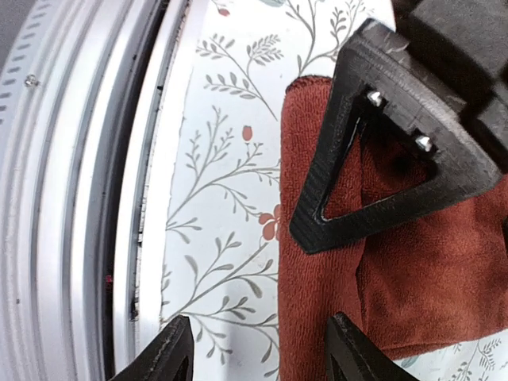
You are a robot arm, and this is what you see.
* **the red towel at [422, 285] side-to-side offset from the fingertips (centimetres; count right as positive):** 9.1
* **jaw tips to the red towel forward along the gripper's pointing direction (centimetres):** 2.6
